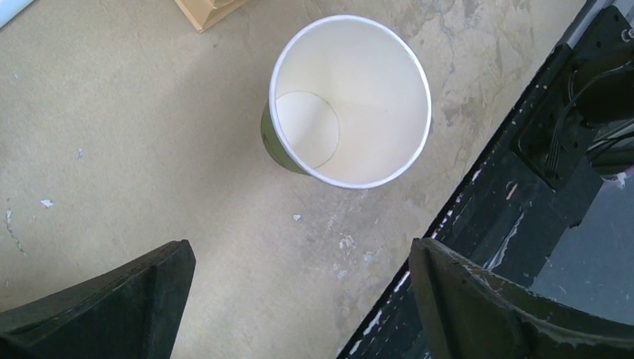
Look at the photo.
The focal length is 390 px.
- nearest to cam (the cup at (350,101)|the point at (440,239)): the cup at (350,101)
- camera range to the point at (328,168): 29.7 centimeters
- the point at (99,240) distance to camera: 25.7 centimeters
